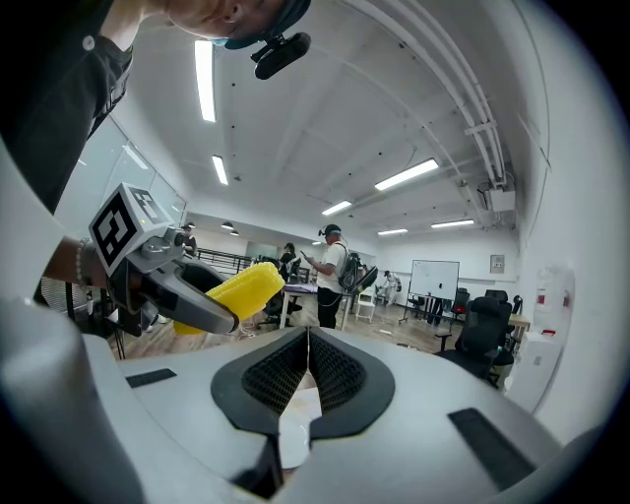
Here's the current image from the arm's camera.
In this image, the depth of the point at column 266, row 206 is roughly 485.4 centimetres.
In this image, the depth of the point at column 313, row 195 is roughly 487.6 centimetres.
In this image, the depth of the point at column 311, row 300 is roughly 476.5 centimetres.
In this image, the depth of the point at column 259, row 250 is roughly 607.9 centimetres.
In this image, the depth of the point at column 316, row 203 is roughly 533.4 centimetres.
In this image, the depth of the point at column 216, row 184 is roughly 429.2 centimetres.
